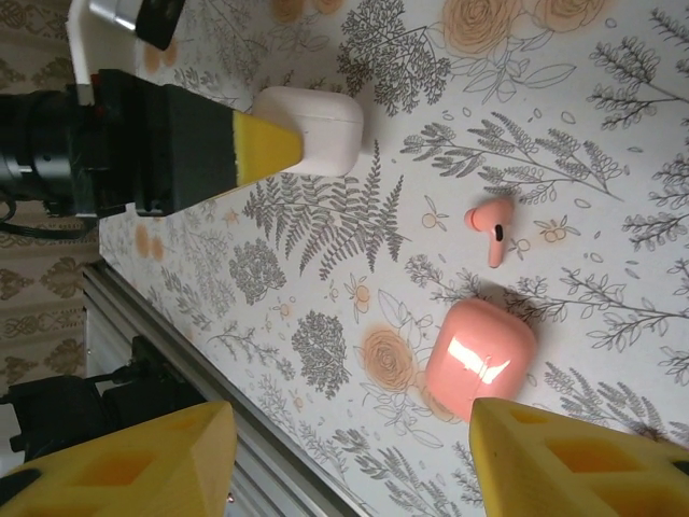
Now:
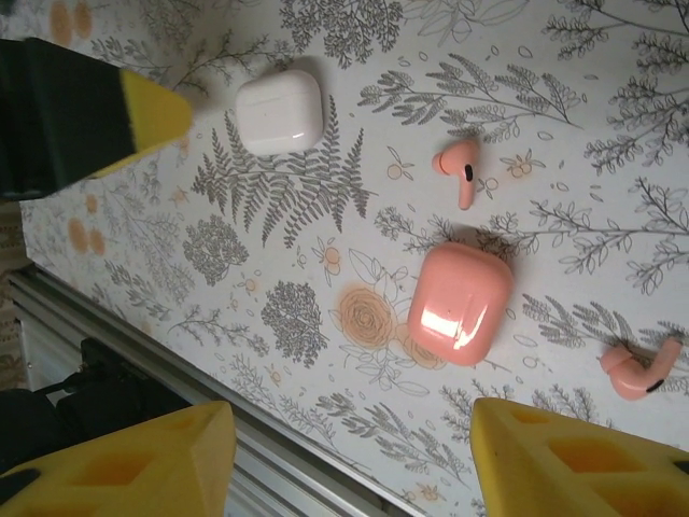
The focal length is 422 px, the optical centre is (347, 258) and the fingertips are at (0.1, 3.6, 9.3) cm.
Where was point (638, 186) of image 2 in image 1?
[679, 268]
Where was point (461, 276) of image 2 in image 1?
[481, 334]
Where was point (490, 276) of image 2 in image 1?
[512, 338]
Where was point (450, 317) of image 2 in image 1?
[468, 373]
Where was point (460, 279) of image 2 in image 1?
[481, 337]
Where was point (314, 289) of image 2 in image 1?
[343, 323]
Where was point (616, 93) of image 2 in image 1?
[661, 168]
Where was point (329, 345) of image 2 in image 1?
[351, 380]
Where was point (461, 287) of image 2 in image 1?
[482, 344]
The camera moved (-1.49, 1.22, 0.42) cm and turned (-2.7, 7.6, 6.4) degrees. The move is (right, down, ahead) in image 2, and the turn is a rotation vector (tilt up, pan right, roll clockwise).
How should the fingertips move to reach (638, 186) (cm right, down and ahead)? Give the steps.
Match in image 1: (679, 268)
Lens distortion: small
Without the rotation = (679, 268) rotated by (2.7, -7.6, -6.4) degrees = (595, 217)
Parallax in x = 595 − 638 = -43 px
Pixels from centre = 595 − 347 = 248 px
Depth = (focal length × move right − pixels from centre × move ahead) / parallax = (422 × (-1.49) − 248 × 0.42) / (-43) = (-628.78 − 104.16) / (-43) = -732.94 / (-43) = 17.0 cm
Right of the camera ≈ 11.9 cm
Down from the camera ≈ -2.9 cm
From the fingertips = (right, down, depth) − fingertips = (11.9, -2.9, 17.0) − (0.1, 3.6, 9.3) = (11.8, -6.5, 7.7) cm
Would the fingertips close on that exact spot? no
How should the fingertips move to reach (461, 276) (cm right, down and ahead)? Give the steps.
Match in image 1: (481, 334)
Lens distortion: small
Without the rotation = (481, 334) rotated by (2.7, -7.6, -6.4) degrees = (427, 300)
Parallax in x = 427 − 461 = -34 px
Pixels from centre = 427 − 347 = 80 px
Depth = (focal length × move right − pixels from centre × move ahead) / parallax = (422 × (-1.49) − 80 × 0.42) / (-34) = (-628.78 − 33.6) / (-34) = -662.38 / (-34) = 19.5 cm
Right of the camera = (x − centre x) × depth / focal length = (461 − 347) × 19.5 / 422 = 5.3 cm
Down from the camera = (y − centre y) × depth / focal length = (276 − 258) × 19.5 / 422 = 0.8 cm
From the fingertips = (right, down, depth) − fingertips = (5.3, 0.8, 19.5) − (0.1, 3.6, 9.3) = (5.2, -2.8, 10.2) cm
Would the fingertips close on that exact spot? no
